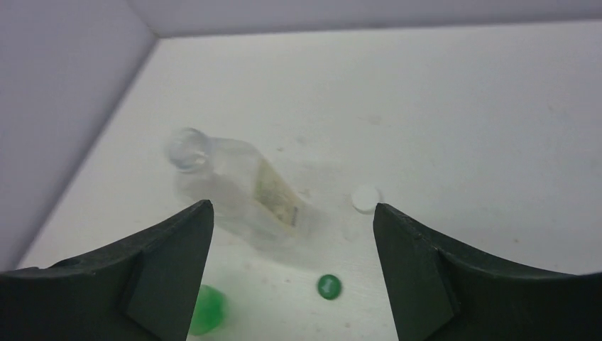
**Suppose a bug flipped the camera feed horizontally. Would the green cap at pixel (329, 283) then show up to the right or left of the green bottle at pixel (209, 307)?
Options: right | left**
left

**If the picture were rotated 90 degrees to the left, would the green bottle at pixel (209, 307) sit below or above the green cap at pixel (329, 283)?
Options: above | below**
below

